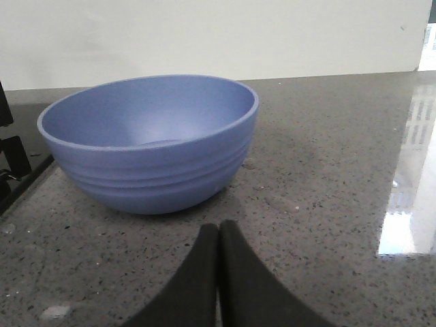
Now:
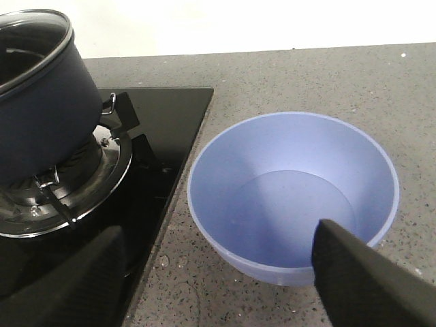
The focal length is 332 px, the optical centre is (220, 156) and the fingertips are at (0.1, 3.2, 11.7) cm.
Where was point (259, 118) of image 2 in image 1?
[134, 79]
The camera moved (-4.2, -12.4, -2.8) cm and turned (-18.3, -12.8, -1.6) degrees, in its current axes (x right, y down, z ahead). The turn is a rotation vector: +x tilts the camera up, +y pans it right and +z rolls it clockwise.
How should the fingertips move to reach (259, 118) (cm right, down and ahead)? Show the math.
Same point in image 1: (134, 79)
Lens distortion: small
Corrected for the turn = (134, 79) rotated by (18.3, 12.8, 1.6) degrees = (208, -43)
Parallax in y = -43 − 118 = -161 px
Pixels from centre = -43 − 156 = -199 px
Depth = (focal length × move down − pixels from centre × move ahead) ÷ parallax = (332 × (-12.4) − (-199) × (-2.8)) ÷ (-161) = (-4116.8 − 557.2) ÷ (-161) = -4674 ÷ (-161) = 29.0 cm
Right of the camera = (x − centre x) × depth ÷ focal length = (259 − 220) × 29.0 ÷ 332 = 3.4 cm
Down from the camera = (y − centre y) × depth ÷ focal length = (118 − 156) × 29.0 ÷ 332 = -3.3 cm
From the fingertips = (right, down, depth) − fingertips = (3.4, -3.3, 29.0) − (0.1, 3.2, 11.7) = (3.3, -6.5, 17.3) cm
Between the fingers? no
